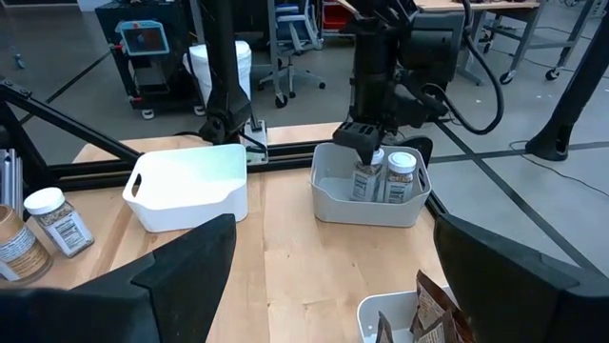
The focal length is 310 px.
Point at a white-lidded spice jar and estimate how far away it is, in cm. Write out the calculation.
Position in the image: (55, 215)
Edge pixels: (37, 191), (81, 251)
Size in pixels = sqrt((81 - 37)^2 + (251 - 191)^2) = 74 px
Real size: about 11.2 cm
Depth = focal length * real size / size in pixels = 310 * 11.2 / 74 = 46.9 cm
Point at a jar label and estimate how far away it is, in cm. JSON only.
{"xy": [24, 253], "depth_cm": 42.4}
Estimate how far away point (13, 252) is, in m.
0.41
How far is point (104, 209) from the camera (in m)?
0.57
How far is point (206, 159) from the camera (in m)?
0.59
